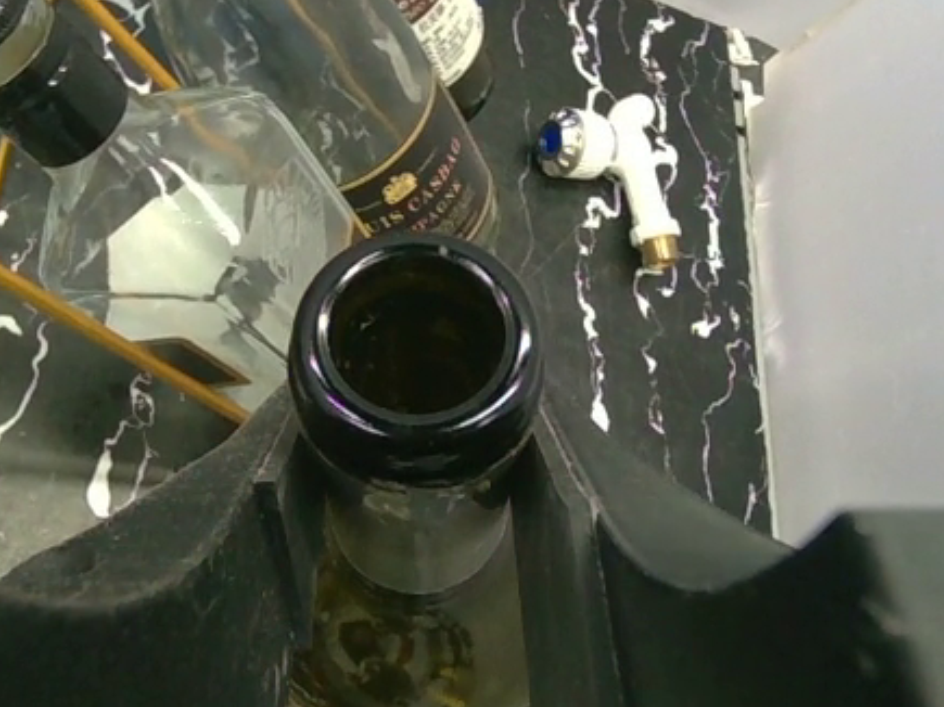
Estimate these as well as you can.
Width-wise, the black cap at (415,348) comes in at 2.9 centimetres.
The z-distance from the camera to the brown label at (428,191) is 36.6 centimetres.
Between the black cap at (415,348) and the brown label at (428,191), the distance is 23.8 centimetres.
The z-distance from the camera to the black cap at (415,348) is 13.1 centimetres.
